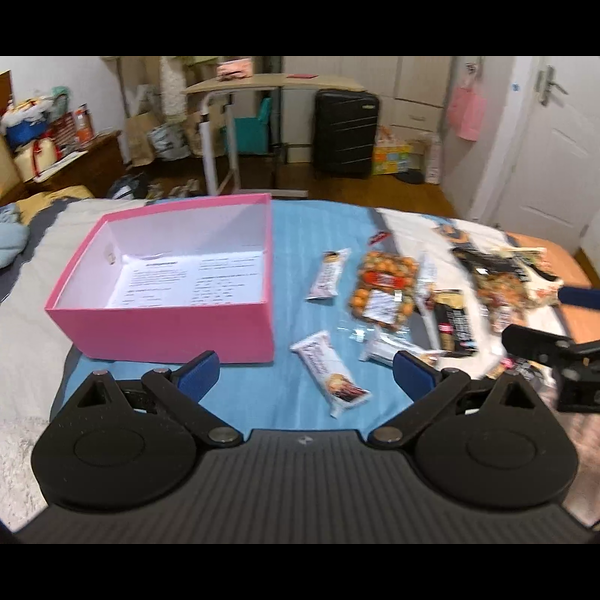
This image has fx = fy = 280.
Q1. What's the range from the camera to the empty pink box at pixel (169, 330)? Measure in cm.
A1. 26.1 cm

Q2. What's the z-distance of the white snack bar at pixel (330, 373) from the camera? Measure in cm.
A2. 29.2 cm

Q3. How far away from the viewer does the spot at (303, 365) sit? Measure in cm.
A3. 32.6 cm

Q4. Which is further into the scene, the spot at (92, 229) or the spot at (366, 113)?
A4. The spot at (366, 113)

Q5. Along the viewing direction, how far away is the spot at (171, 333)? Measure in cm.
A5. 26.4 cm

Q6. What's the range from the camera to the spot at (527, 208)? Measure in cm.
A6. 112.8 cm

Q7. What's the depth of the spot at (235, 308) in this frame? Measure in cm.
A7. 24.4 cm

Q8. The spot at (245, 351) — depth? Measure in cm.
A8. 29.8 cm

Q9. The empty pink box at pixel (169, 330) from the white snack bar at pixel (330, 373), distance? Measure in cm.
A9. 17.6 cm

